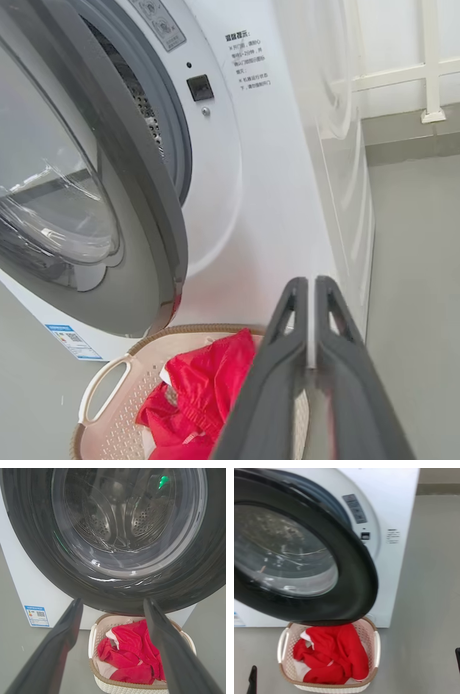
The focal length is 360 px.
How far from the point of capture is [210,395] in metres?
0.529

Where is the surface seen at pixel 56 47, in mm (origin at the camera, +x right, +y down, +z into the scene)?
(-104, -111, 248)

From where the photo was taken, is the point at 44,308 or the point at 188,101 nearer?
the point at 188,101

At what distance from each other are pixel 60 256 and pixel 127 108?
1.125 feet

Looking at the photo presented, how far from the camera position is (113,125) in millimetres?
267

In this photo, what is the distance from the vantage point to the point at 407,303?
0.668 meters

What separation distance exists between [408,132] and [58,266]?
3.684ft

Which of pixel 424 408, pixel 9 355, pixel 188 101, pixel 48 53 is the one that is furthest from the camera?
pixel 9 355

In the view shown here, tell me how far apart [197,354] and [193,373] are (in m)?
0.029

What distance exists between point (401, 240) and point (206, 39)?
0.687 meters

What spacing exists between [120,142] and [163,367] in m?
0.476

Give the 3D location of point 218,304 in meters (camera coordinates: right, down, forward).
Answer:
(-0.018, 0.117, 0.570)

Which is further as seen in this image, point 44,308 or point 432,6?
point 432,6

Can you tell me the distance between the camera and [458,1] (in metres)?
1.070

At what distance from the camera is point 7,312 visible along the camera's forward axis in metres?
1.233

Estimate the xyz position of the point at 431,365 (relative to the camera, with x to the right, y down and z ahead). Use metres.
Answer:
(0.338, 0.230, 0.543)

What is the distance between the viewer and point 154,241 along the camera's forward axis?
0.321m

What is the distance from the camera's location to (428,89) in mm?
1182

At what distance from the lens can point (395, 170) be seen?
45.18 inches

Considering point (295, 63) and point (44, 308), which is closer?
point (295, 63)

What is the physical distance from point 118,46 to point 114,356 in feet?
1.971

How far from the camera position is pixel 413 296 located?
67.9 centimetres

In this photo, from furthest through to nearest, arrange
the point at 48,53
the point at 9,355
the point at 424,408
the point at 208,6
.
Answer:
the point at 9,355 → the point at 424,408 → the point at 208,6 → the point at 48,53
